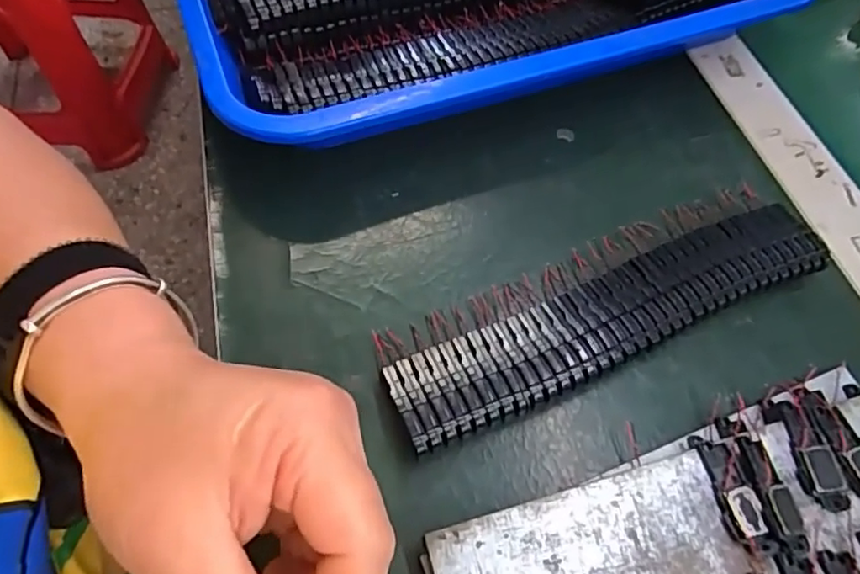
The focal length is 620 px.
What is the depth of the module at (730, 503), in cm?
22.4
